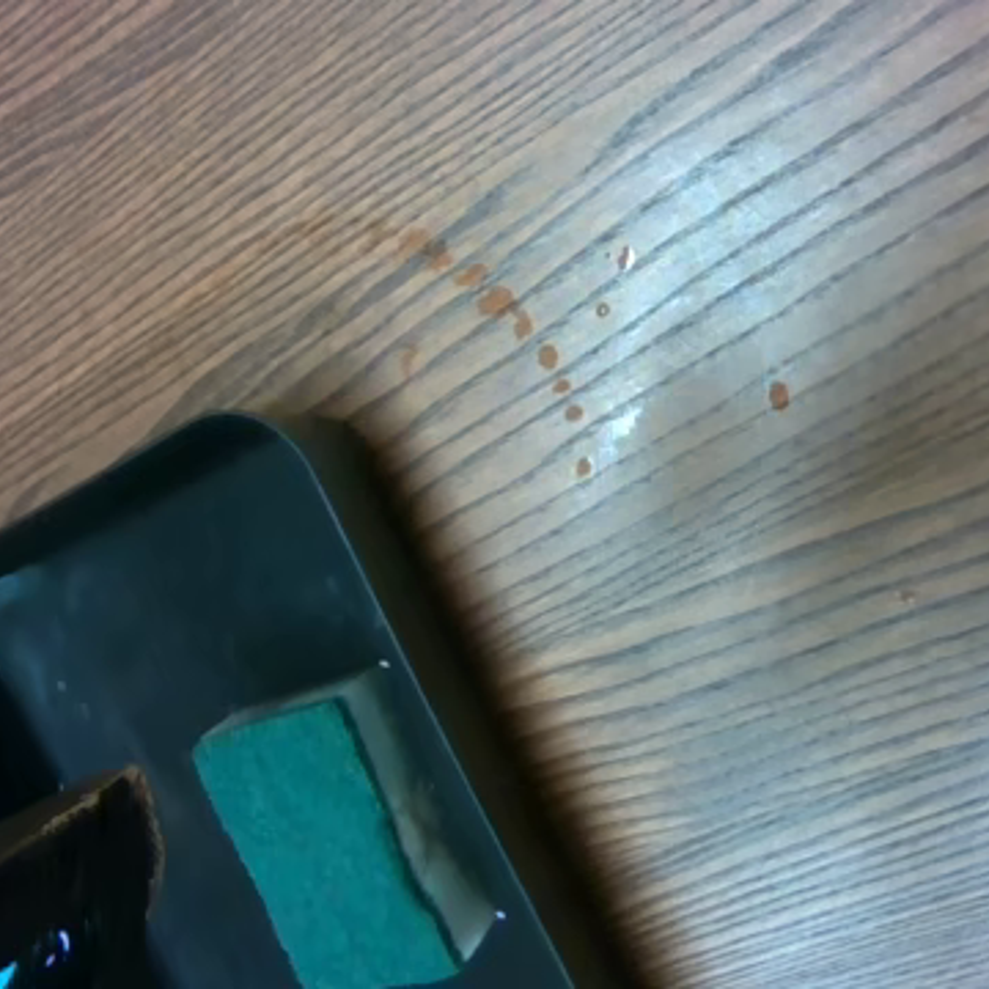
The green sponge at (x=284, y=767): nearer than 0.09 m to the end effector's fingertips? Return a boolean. False
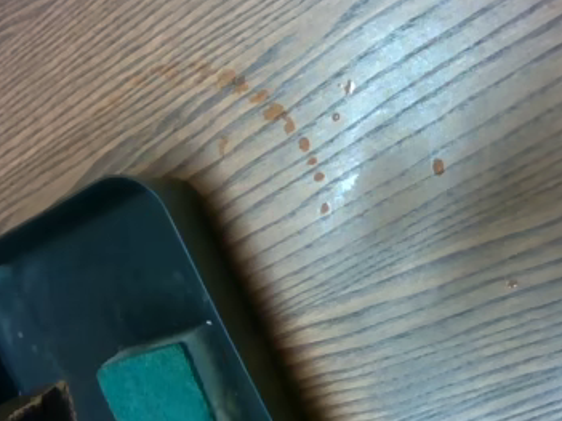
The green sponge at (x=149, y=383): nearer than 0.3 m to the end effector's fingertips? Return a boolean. True
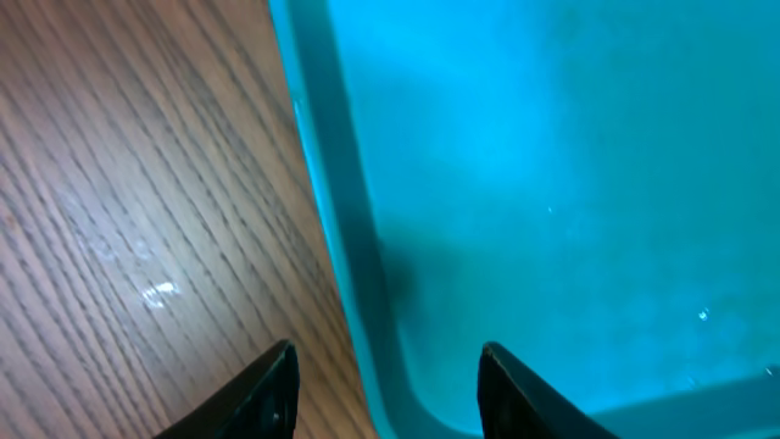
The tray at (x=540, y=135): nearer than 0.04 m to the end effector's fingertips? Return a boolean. False
